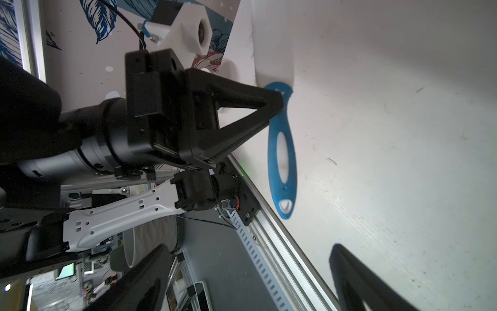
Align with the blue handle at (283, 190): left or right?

Right.

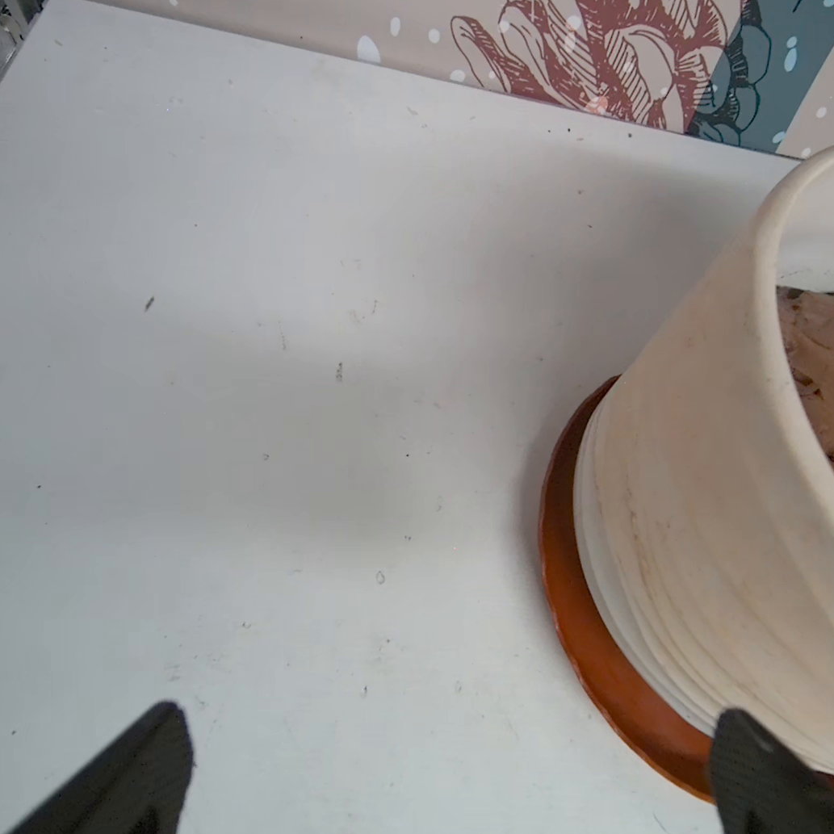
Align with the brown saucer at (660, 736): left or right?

Right.

